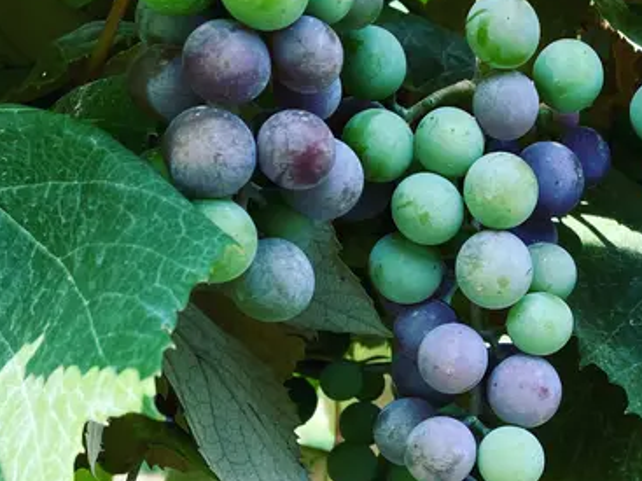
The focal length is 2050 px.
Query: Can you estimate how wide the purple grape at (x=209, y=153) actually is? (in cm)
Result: Approximately 1.8 centimeters.
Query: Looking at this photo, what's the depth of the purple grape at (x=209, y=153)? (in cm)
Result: Approximately 38.5 centimeters.
